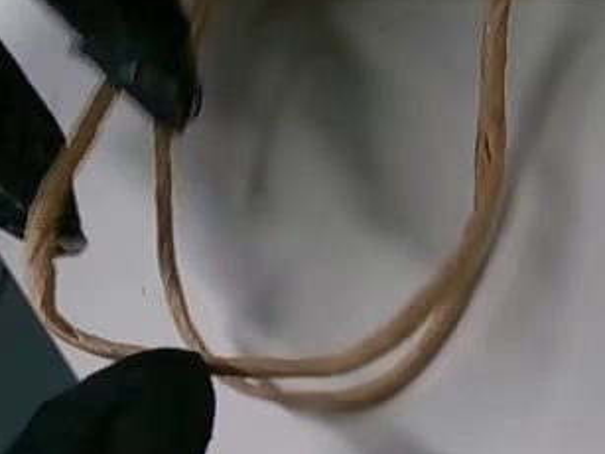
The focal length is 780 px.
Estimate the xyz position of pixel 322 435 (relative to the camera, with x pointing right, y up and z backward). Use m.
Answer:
(0.004, -0.042, -0.155)

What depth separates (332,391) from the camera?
158mm

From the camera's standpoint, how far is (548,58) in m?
0.159

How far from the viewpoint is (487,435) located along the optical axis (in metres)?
0.131

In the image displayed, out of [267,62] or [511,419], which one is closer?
[511,419]

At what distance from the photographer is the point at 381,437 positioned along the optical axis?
0.477 feet

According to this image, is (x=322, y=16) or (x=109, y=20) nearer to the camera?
(x=109, y=20)

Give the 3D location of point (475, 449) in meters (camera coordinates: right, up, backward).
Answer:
(0.030, -0.039, -0.131)

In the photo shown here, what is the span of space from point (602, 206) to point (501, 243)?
0.020 metres

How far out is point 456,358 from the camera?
0.141m

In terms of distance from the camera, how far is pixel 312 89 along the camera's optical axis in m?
0.201

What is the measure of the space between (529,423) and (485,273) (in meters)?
0.031

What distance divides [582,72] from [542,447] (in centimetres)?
7.5

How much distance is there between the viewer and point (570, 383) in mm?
125

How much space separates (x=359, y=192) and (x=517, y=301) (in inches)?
1.96

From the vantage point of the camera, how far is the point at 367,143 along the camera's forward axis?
181 mm

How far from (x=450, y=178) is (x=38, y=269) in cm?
8.1

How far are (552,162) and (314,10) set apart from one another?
91 mm

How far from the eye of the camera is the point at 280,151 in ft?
0.652

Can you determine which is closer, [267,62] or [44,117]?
[44,117]

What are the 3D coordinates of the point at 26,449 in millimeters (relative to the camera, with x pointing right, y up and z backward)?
(-25, -20, -71)
